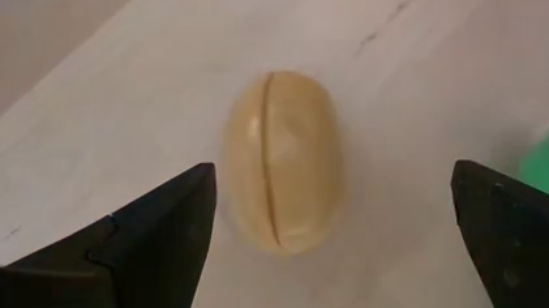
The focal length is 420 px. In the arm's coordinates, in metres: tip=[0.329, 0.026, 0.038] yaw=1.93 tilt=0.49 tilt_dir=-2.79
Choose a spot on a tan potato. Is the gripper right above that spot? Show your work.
Tan potato: pixel (283, 157)
Where the gripper would land: (322, 181)
Error right in the image ≈ -0.010 m
Error up in the image ≈ 0.007 m
Image right, in the arm's axes = (cos(yaw), sin(yaw)) = (cos(1.93), sin(1.93)) = (-0.352, 0.936)
Image up, in the arm's axes = (-sin(yaw), cos(yaw)) = (-0.936, -0.352)
Move = error right · image right + error up · image up = -0.010 · (-0.352, 0.936) + 0.007 · (-0.936, -0.352) = (-0.003, -0.012) m
Goal = tip + move = (0.329, 0.026) + (-0.003, -0.012) = (0.326, 0.014) m
Distance to move = √((-0.003)² + (-0.012)²) = 0.012 m
Lined up (within 0.02 m)? 0.012 < 0.02, so yes
